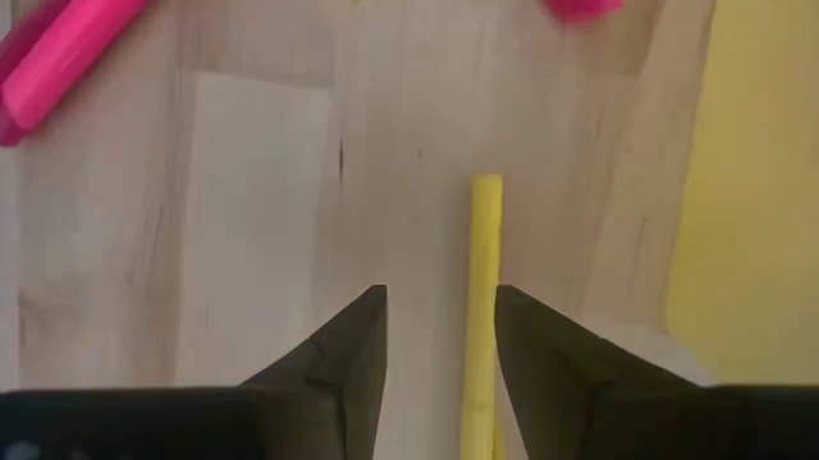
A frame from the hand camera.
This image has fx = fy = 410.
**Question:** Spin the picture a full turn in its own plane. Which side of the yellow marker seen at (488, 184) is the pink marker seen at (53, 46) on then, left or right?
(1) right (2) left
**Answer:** (2)

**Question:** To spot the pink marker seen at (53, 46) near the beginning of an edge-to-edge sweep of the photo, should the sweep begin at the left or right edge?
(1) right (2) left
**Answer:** (2)

